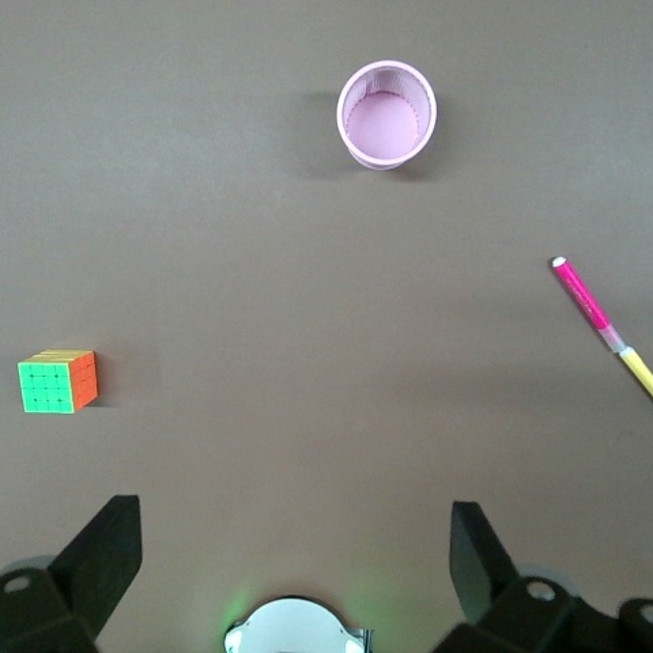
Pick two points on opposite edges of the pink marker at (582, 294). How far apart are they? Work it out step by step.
Real span ≈ 13.5 cm
Edges: (556, 257), (621, 351)
Span in the image = √((621 − 556)² + (351 − 257)²) = 114 px
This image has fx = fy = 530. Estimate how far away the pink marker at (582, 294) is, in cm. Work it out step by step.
Depth = focal length × real span ÷ span in the image = 530 × 13.5 ÷ 114 = 62.8 cm
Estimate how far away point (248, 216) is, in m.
0.596
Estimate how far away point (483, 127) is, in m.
0.563
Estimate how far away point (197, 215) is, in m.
0.599
